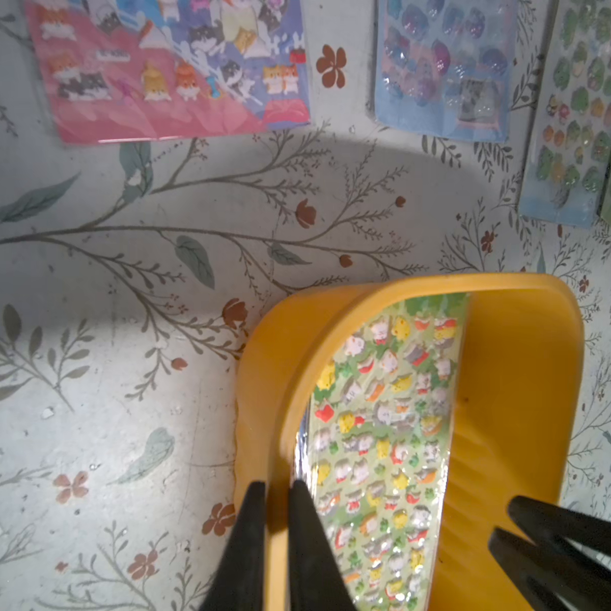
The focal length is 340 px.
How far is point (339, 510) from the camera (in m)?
0.16
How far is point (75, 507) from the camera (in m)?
0.13
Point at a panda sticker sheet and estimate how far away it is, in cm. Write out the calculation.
Pixel: (150, 68)
Opposite edges: (41, 72), (305, 61)
Size in the image = sqrt((305 - 41)^2 + (72 - 61)^2) = 264 px
Real size: about 9.6 cm
Depth = focal length * real size / size in the image = 340 * 9.6 / 264 = 12.4 cm
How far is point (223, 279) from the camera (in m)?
0.14
